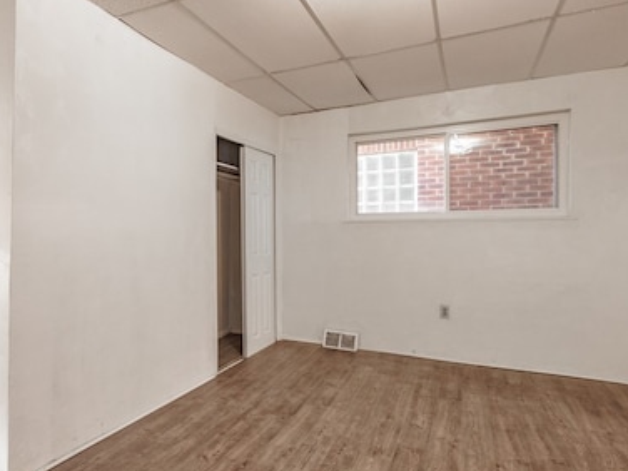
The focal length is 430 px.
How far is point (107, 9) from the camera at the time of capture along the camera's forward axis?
2346mm

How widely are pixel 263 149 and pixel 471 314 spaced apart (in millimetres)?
2577

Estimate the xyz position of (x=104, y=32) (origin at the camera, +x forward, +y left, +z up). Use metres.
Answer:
(2.38, 1.26, 1.22)

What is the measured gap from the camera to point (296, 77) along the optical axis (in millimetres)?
3731

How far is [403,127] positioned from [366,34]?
65.1 inches

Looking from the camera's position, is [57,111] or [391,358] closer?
[57,111]

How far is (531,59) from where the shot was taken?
374 cm

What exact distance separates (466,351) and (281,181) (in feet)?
8.28

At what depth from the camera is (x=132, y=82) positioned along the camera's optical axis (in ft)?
8.61

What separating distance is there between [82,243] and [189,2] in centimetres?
151

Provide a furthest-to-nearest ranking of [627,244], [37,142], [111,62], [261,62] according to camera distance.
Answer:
[627,244], [261,62], [111,62], [37,142]

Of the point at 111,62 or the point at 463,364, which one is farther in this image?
the point at 463,364

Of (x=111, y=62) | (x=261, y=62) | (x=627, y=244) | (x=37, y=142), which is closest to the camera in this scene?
(x=37, y=142)

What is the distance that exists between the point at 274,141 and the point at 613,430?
3.65 metres

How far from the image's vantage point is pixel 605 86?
409cm

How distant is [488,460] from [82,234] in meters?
2.56

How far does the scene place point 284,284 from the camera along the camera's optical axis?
493 centimetres

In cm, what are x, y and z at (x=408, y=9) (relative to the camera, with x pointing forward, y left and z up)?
(273, -53, 135)

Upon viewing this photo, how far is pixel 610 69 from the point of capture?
13.3 ft

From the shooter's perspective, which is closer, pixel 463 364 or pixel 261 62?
pixel 261 62

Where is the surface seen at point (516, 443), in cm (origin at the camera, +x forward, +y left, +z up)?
(280, -114, -122)

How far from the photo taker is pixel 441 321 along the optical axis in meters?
4.46

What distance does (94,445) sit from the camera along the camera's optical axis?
2286 mm
